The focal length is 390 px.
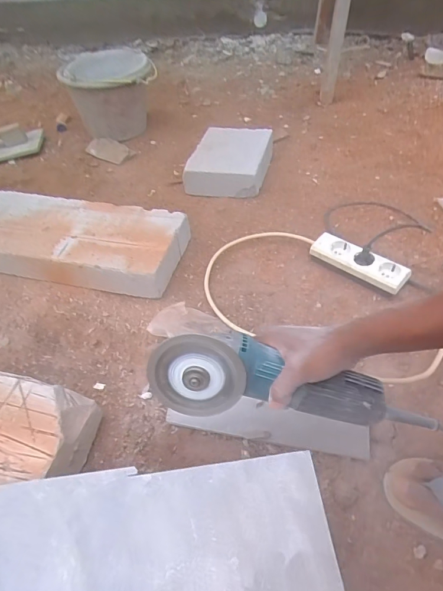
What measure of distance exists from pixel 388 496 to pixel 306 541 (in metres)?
0.19

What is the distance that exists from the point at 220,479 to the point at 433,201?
87.3 centimetres

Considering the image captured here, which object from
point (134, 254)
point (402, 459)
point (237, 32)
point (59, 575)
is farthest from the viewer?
point (237, 32)

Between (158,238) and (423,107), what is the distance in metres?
1.13

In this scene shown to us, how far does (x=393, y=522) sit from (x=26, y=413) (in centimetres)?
51.4

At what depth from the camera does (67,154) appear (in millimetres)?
1214

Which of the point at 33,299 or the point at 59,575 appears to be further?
the point at 33,299

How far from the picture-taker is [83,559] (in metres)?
0.40

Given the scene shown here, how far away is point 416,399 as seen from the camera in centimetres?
61.2

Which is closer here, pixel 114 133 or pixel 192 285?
pixel 192 285

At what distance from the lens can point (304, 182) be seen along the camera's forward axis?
103.5cm

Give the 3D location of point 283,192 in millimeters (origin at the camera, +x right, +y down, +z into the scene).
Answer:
(164, -271, 1014)

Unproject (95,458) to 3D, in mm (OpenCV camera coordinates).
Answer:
(-190, 247, 586)

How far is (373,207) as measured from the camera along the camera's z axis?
942mm

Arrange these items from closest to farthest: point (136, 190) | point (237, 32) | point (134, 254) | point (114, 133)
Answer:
point (134, 254), point (136, 190), point (114, 133), point (237, 32)

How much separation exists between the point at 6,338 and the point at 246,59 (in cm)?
167.4

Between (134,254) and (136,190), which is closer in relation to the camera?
(134,254)

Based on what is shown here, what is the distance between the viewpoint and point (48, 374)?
68.7 centimetres

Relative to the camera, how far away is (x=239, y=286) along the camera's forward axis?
2.596 feet

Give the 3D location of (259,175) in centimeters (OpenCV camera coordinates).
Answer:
(9.5, -30.3, 97.9)

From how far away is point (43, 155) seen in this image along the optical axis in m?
1.22

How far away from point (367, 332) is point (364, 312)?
34.7 centimetres

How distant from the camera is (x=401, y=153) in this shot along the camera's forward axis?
1120mm
